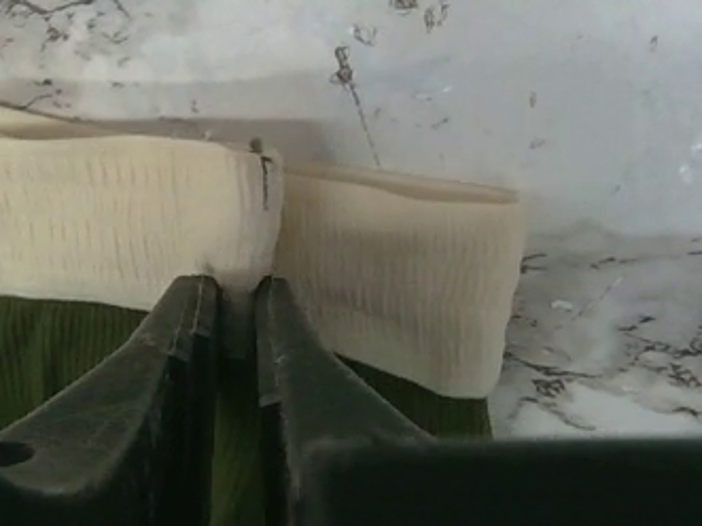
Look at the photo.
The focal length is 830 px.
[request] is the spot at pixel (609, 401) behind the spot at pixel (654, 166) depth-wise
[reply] Yes.
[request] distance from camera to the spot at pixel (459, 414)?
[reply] 6.4 inches.
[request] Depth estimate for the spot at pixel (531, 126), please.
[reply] 5.7 inches.
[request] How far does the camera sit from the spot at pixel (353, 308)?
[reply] 6.2 inches.
